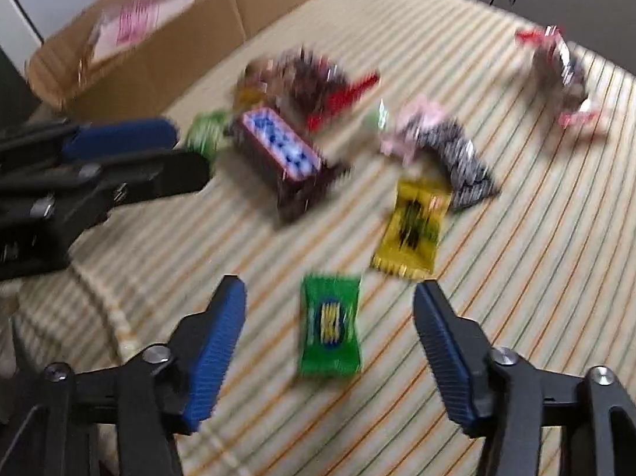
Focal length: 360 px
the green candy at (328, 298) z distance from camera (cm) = 14.9
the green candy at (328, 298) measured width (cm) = 2.2
